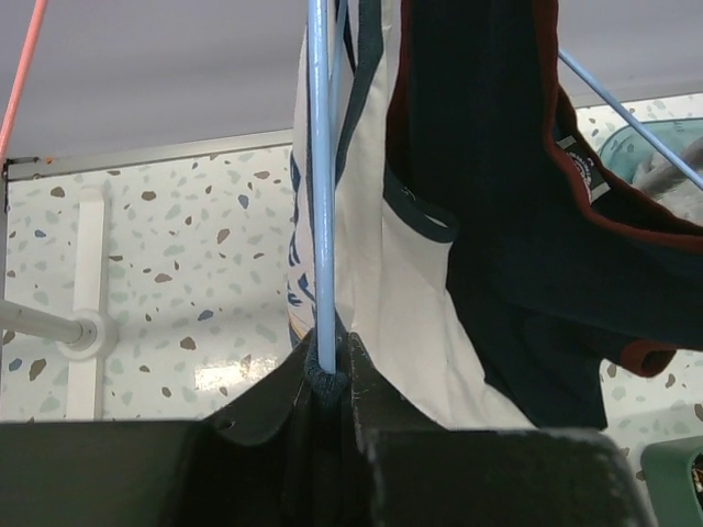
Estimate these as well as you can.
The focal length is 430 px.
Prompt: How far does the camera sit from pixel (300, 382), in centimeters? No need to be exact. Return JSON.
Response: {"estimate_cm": 9}

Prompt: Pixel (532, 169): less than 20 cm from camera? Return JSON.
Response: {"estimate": false}

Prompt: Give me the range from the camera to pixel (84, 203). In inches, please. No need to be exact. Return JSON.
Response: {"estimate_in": 21}

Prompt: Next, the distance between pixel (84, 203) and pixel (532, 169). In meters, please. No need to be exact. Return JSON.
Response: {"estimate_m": 0.52}

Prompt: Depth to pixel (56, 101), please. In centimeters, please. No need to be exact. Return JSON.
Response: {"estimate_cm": 49}

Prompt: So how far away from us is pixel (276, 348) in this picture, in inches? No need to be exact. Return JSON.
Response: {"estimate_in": 20}

